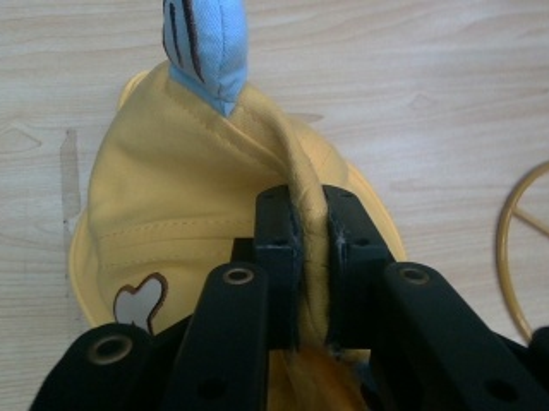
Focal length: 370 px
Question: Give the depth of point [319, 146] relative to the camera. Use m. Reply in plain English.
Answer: Looks like 0.136 m.

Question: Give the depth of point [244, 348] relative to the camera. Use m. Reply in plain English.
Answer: Looks like 0.055 m.

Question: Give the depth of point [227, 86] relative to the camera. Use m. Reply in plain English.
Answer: Looks like 0.102 m.

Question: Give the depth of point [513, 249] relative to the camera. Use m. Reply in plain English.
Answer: Looks like 0.236 m.

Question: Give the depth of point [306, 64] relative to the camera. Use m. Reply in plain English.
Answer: Looks like 0.254 m.

